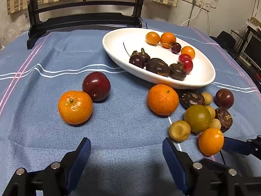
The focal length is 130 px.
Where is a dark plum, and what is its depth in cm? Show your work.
Position in the image: (96, 86)
Edges: (86, 75), (107, 97)
Size in pixels = √((107 - 86)² + (97 - 75)²) = 30 px
True size ≈ 3.9 cm
Depth = focal length · true size / size in pixels = 130 · 3.9 / 30 = 16.9 cm
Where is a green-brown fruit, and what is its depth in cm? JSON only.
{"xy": [197, 118], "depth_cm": 14.5}
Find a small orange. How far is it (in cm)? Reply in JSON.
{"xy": [210, 142], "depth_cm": 12.5}
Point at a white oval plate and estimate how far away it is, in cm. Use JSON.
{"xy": [119, 38], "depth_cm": 28.7}
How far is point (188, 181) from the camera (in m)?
0.06
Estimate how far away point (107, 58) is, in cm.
24.3
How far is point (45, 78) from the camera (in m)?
0.19
